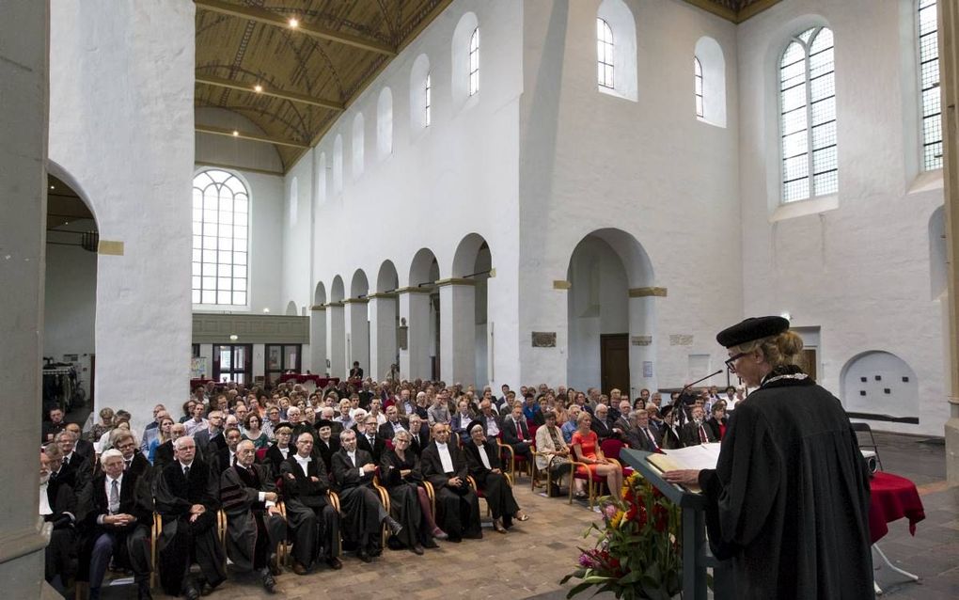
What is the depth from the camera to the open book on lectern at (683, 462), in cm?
257.6
